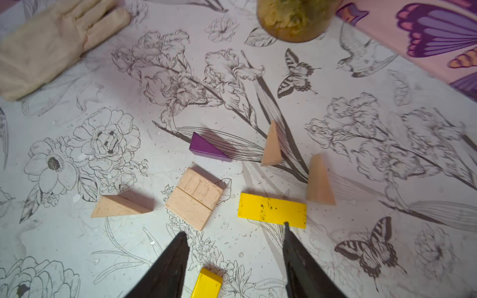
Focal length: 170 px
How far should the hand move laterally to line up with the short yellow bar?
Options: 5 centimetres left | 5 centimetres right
5 centimetres right

